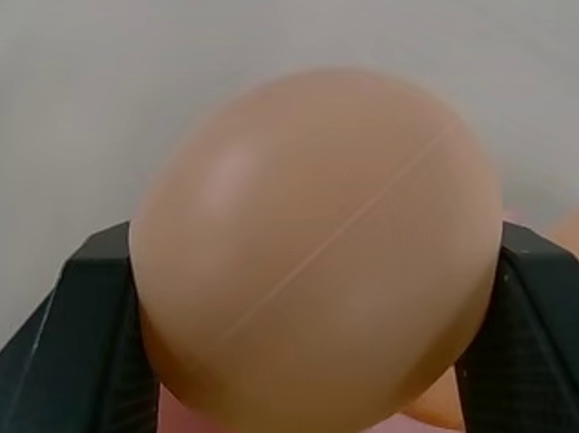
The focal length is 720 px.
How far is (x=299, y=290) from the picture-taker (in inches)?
2.78

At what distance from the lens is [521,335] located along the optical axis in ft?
0.235

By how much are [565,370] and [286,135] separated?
35 mm

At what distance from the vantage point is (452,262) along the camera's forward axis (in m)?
0.075

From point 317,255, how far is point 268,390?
0.049 feet

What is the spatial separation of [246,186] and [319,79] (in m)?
0.018

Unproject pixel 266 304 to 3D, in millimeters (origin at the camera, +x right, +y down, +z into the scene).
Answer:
(-2, 9, 71)

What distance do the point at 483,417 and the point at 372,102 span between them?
0.037 meters

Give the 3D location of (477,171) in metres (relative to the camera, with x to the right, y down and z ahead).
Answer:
(0.021, -0.005, 0.080)

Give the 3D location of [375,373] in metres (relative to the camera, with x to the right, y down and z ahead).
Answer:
(0.009, 0.016, 0.074)

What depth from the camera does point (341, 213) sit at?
0.238 ft

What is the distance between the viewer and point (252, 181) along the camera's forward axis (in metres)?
0.073

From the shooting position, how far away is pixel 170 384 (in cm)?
7.7

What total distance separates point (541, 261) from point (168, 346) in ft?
0.133

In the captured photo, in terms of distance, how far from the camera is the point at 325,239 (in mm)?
71

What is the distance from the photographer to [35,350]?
2.60 inches

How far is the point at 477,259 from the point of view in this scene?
0.252 ft

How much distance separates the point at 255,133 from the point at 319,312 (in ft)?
0.067
